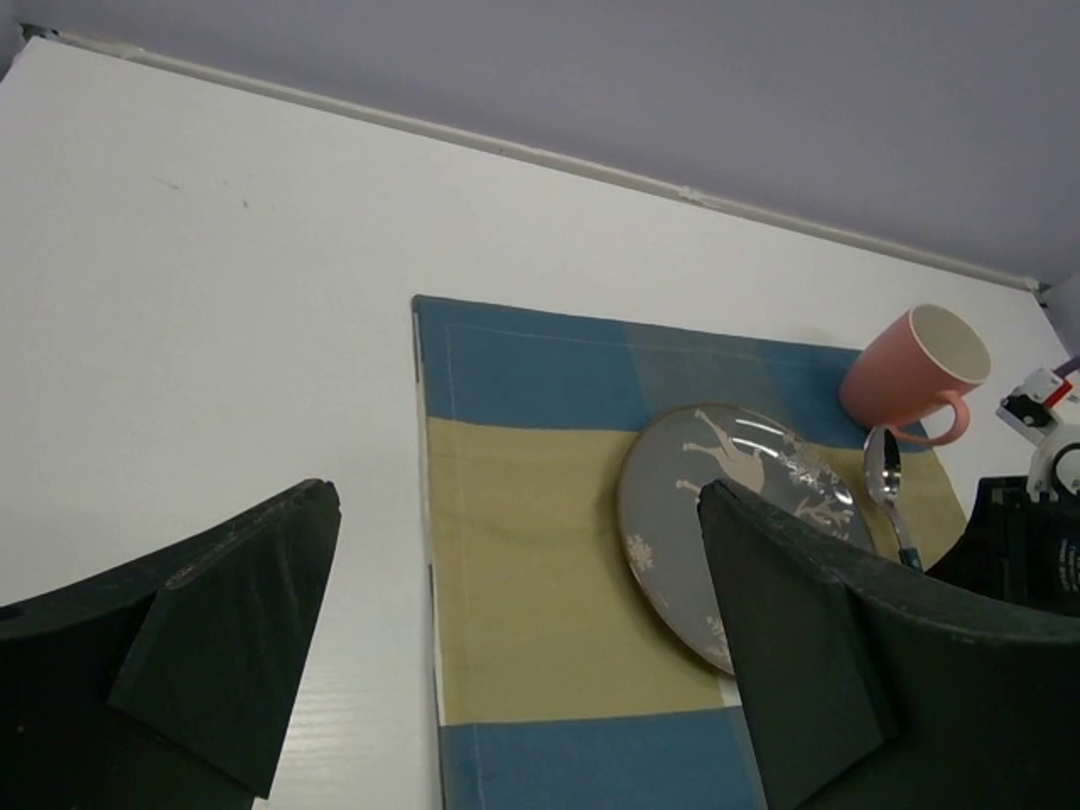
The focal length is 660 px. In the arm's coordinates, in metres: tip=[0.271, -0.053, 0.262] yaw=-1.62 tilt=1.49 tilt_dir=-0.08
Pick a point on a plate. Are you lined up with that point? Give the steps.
Plate: pixel (696, 446)
Going straight down, the gripper lands at: (386, 701)
Offset right in the image ~ 0.207 m
Offset up in the image ~ 0.189 m
Image right, in the arm's axes = (cos(yaw), sin(yaw)) = (cos(-1.62), sin(-1.62)) = (-0.049, -0.999)
Image up, in the arm's axes = (-sin(yaw), cos(yaw)) = (0.999, -0.049)
Move = offset right * image right + offset up * image up = 0.207 * (-0.049, -0.999) + 0.189 * (0.999, -0.049) = (0.179, -0.216) m
Target = tip + move = (0.271, -0.053) + (0.179, -0.216) = (0.450, -0.269) m
Distance to move = sqrt(0.179**2 + (-0.216)**2) = 0.281 m
Lined up (within 0.02 m)? 0.281 >= 0.02, so no
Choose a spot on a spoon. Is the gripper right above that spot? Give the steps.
Spoon: pixel (880, 451)
Going straight down, the gripper lands at: (386, 701)
Offset right in the image ~ 0.348 m
Offset up in the image ~ 0.188 m
Image right, in the arm's axes = (cos(yaw), sin(yaw)) = (cos(-1.62), sin(-1.62)) = (-0.049, -0.999)
Image up, in the arm's axes = (-sin(yaw), cos(yaw)) = (0.999, -0.049)
Move = offset right * image right + offset up * image up = 0.348 * (-0.049, -0.999) + 0.188 * (0.999, -0.049) = (0.171, -0.357) m
Target = tip + move = (0.271, -0.053) + (0.171, -0.357) = (0.442, -0.410) m
Distance to move = sqrt(0.171**2 + (-0.357)**2) = 0.396 m
Lined up (within 0.02 m)? 0.396 >= 0.02, so no
